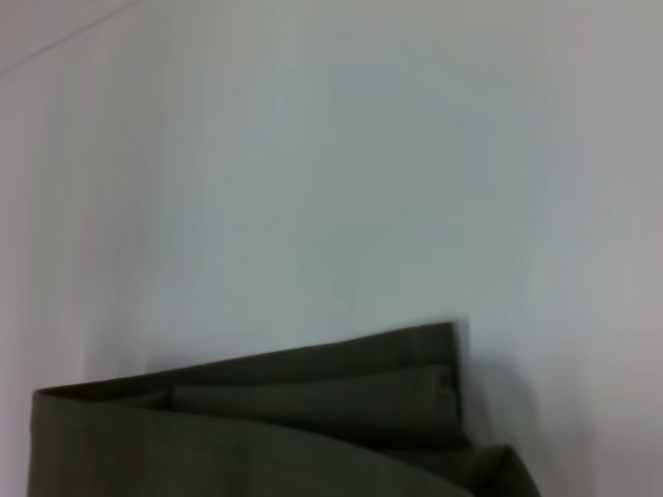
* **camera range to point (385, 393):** 25.5 centimeters
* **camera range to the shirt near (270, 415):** 28.4 centimeters
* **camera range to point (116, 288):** 39.2 centimeters
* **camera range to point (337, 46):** 32.6 centimeters
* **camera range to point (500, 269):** 24.9 centimeters
